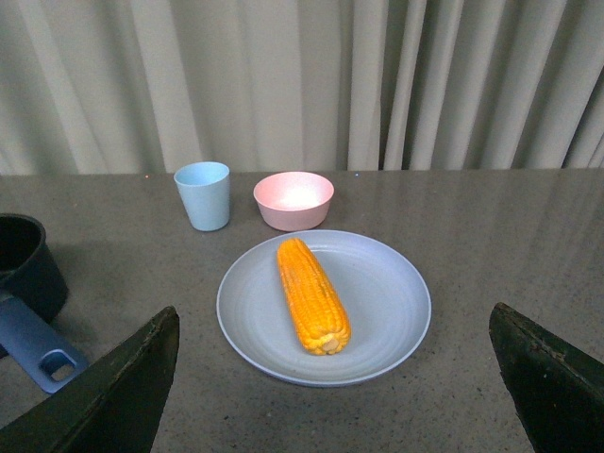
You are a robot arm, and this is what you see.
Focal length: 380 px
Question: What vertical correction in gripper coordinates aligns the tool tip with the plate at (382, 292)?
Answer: down: 8.3 in

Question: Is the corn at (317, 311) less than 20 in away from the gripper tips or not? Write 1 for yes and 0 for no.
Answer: 1

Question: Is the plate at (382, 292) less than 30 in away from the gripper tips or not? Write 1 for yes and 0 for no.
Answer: 1

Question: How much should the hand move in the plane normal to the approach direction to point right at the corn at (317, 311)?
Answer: right: 0.2 in, down: 6.8 in

